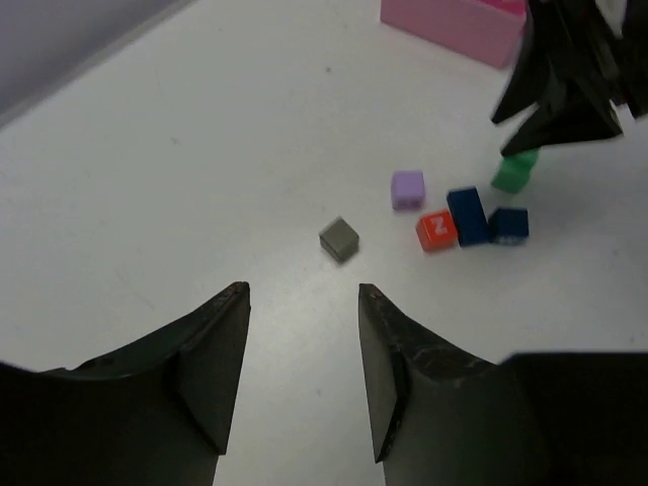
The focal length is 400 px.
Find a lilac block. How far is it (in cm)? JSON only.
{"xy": [408, 186], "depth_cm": 40.3}
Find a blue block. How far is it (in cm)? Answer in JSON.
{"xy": [464, 203], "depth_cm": 41.0}
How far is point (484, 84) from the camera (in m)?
0.47
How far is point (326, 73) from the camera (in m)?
0.49
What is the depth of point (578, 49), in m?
0.22
